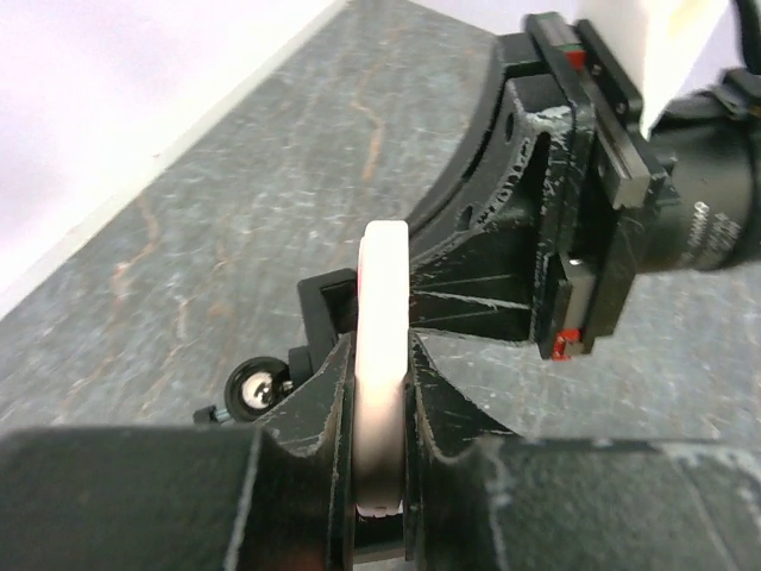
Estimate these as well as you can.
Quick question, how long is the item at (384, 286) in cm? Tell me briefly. around 7 cm
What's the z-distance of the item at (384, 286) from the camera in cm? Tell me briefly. Depth: 12 cm.
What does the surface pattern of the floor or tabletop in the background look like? It has a mottled, stone-like look with irregular rusty brown veins.
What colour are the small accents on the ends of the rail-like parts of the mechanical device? They are red.
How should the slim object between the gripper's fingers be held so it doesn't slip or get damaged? Keep an even, gentle grip on both of its sides and avoid squeezing harder than needed.
